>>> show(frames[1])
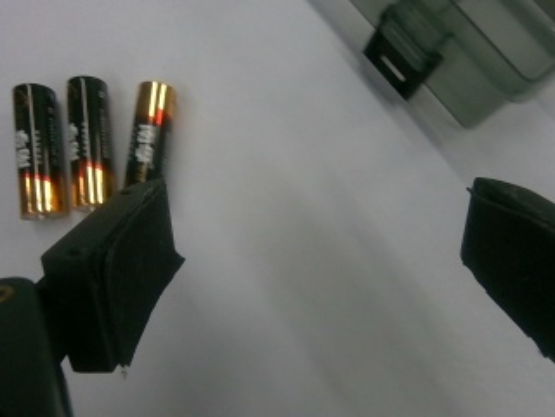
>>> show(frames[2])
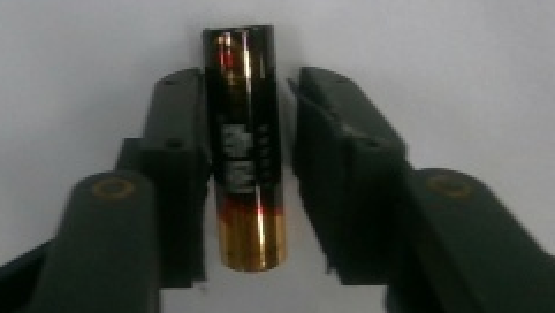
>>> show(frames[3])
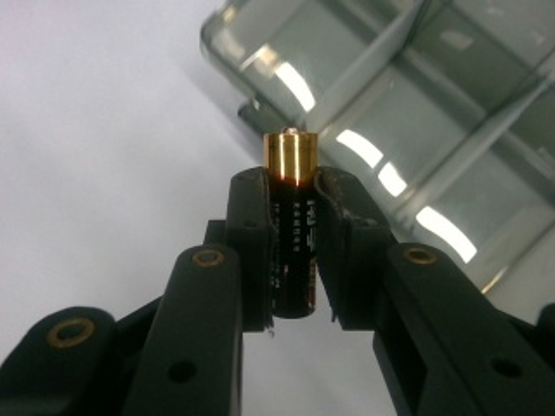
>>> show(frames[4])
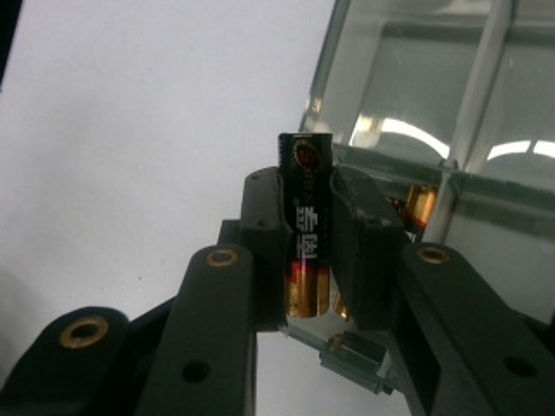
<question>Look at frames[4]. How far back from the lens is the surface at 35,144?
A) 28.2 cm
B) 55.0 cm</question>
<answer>A)</answer>
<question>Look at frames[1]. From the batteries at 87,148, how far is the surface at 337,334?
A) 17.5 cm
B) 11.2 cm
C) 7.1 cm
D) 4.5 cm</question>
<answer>B)</answer>
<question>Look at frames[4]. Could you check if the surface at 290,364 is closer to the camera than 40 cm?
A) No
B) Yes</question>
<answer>B)</answer>
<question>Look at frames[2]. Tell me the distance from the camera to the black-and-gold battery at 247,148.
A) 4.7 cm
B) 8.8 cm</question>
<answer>B)</answer>
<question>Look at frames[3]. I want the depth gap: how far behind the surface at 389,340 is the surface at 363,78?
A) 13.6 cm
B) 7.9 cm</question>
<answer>B)</answer>
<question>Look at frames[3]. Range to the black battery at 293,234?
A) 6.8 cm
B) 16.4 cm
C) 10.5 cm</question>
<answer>C)</answer>
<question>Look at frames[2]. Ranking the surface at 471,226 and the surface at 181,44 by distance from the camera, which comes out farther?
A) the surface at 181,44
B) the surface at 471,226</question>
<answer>A)</answer>
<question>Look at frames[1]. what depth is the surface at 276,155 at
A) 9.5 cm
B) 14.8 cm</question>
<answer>B)</answer>
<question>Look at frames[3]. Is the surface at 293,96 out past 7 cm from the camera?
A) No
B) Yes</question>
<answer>B)</answer>
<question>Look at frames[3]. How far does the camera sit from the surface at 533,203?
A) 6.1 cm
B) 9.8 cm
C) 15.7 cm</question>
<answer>C)</answer>
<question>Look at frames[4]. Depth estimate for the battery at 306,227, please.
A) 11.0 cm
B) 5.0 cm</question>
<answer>A)</answer>
